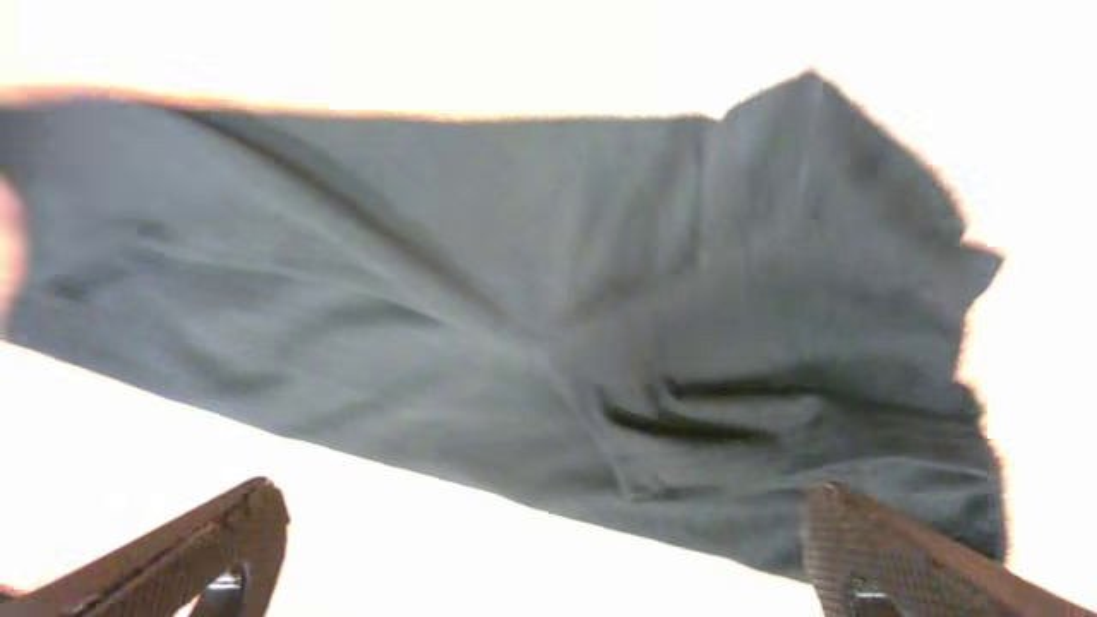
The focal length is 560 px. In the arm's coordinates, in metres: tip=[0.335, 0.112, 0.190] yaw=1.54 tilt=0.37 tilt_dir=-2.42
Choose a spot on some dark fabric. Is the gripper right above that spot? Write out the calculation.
Dark fabric: pixel (611, 317)
Where the gripper would land: (646, 315)
Gap right in the picture ≈ -0.018 m
Gap up in the picture ≈ -0.003 m
Picture right, in the arm's axes = (cos(yaw), sin(yaw)) = (cos(1.54), sin(1.54)) = (0.031, 1.000)
Picture up, in the arm's axes = (-sin(yaw), cos(yaw)) = (-1.000, 0.031)
Move = gap right × picture right + gap up × picture up = -0.018 × (0.031, 1.000) + (-0.003) × (-1.000, 0.031) = (0.002, -0.018) m
Target = tip + move = (0.335, 0.112) + (0.002, -0.018) = (0.337, 0.094) m
Length of the move = √(0.002² + (-0.018)²) = 0.018 m
Lined up (within 0.02 m)? 0.018 < 0.02, so yes
